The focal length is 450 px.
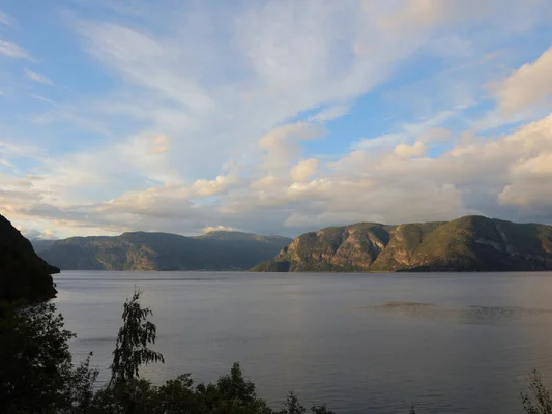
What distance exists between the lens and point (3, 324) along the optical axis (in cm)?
3394

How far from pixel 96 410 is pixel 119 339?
40.3ft

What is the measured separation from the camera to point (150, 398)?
30917 millimetres

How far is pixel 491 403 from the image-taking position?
189ft

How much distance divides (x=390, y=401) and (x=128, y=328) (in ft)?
118

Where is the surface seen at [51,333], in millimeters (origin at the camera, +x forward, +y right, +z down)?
(35813, -17598, 9952)

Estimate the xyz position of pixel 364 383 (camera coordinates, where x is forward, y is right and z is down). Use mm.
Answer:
(66570, 13061, 26180)

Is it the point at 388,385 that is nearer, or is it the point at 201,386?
the point at 201,386

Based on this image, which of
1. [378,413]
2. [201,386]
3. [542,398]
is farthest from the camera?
[378,413]

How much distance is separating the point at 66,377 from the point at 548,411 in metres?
35.4

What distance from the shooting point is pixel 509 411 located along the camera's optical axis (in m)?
54.8

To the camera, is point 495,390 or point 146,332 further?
point 495,390

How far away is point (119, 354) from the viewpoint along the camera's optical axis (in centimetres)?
4164

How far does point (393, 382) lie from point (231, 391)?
104 feet

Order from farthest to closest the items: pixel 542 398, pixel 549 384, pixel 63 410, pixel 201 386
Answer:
pixel 549 384
pixel 201 386
pixel 63 410
pixel 542 398

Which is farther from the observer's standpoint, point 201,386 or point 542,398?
point 201,386

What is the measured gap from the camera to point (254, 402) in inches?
1693

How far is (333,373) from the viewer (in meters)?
72.8

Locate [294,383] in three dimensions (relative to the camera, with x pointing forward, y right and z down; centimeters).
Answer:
(6720, 280, 2633)

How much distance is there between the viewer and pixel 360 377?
6994cm

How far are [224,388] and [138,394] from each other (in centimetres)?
1724

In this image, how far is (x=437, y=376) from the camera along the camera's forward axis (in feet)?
230

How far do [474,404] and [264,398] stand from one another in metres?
27.1
